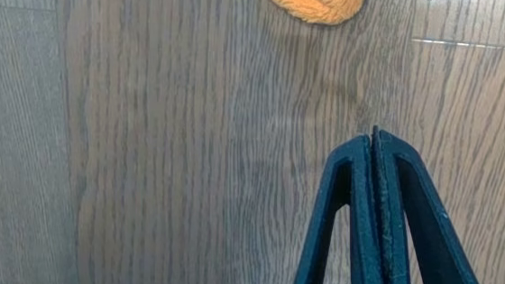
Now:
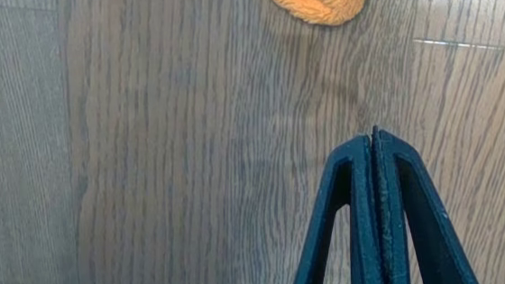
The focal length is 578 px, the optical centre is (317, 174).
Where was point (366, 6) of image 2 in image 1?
[365, 5]
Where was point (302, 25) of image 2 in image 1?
[301, 25]
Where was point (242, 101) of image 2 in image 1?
[241, 101]
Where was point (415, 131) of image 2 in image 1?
[414, 130]
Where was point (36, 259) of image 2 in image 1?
[35, 259]
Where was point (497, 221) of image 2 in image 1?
[496, 220]
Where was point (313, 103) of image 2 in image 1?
[312, 102]
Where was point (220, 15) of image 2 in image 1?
[219, 15]
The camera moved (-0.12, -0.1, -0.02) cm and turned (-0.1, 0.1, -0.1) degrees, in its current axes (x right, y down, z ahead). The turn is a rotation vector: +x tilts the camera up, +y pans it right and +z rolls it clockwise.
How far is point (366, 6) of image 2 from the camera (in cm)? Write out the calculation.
Same point in image 1: (365, 5)
Lens distortion: small
Without the rotation = (365, 5) rotated by (0.1, -0.1, 0.1) degrees = (364, 4)
Parallax in x = 364 − 366 = -2 px, too small to triangulate
Depth by eye ≈ 39.5 cm
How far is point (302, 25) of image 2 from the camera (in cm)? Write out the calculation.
Same point in image 1: (301, 25)
Lens distortion: small
Without the rotation = (301, 25) rotated by (0.1, -0.1, 0.1) degrees = (300, 24)
Parallax in x = 300 − 302 = -2 px, too small to triangulate
Depth by eye ≈ 40.2 cm
